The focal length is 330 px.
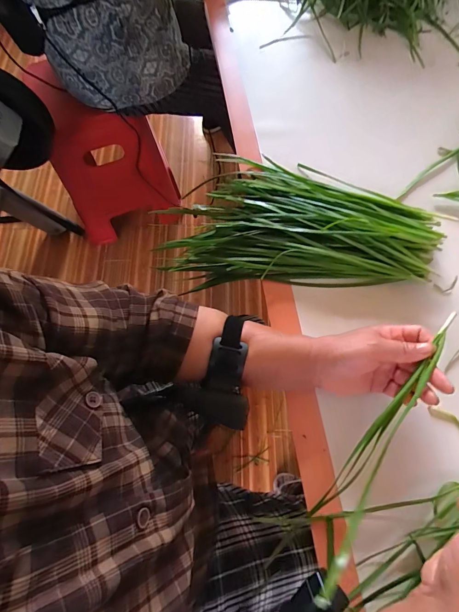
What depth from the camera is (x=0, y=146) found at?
0.648 meters

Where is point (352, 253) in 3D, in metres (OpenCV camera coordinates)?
(0.145, -0.062, 0.397)

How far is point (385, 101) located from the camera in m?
0.532

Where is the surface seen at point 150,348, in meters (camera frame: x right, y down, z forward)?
(-0.077, 0.041, 0.326)

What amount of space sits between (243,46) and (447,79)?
32.8 centimetres

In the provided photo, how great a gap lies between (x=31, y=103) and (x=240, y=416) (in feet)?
2.416

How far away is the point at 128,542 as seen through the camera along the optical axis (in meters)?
0.228

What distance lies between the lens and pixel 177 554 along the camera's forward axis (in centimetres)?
27.1

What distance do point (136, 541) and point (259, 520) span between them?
331 mm

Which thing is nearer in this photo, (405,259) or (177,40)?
(405,259)

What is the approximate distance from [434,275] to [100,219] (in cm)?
103.8

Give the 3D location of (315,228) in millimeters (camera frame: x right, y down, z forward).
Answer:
(103, -93, 401)

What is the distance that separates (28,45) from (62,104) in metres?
0.143

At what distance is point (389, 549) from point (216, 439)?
29.76 inches

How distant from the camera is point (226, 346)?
33.6 centimetres

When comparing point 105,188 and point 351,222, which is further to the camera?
point 105,188

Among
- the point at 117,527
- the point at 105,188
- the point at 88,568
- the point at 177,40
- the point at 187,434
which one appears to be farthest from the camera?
the point at 105,188

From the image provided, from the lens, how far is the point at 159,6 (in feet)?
2.455

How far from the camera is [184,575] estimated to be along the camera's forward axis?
0.856 feet

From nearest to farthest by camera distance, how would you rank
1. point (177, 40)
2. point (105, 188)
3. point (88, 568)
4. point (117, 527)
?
point (88, 568), point (117, 527), point (177, 40), point (105, 188)

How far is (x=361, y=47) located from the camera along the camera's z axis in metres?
0.537

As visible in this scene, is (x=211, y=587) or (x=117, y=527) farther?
(x=211, y=587)

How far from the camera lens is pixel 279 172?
459mm
